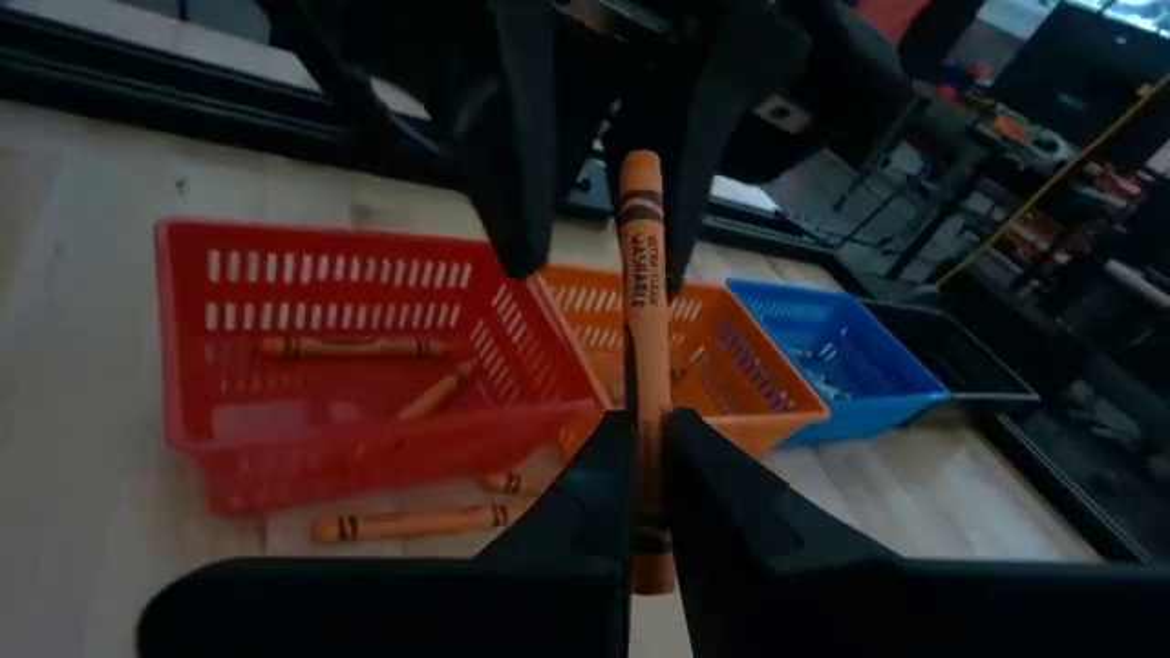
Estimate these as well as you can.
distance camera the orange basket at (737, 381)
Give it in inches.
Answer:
~14.8in
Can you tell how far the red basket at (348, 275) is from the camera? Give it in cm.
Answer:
~27.5cm
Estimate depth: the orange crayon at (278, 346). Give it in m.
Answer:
~0.262m
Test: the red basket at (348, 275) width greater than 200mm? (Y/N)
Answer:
N
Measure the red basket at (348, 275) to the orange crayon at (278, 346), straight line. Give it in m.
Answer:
~0.044m
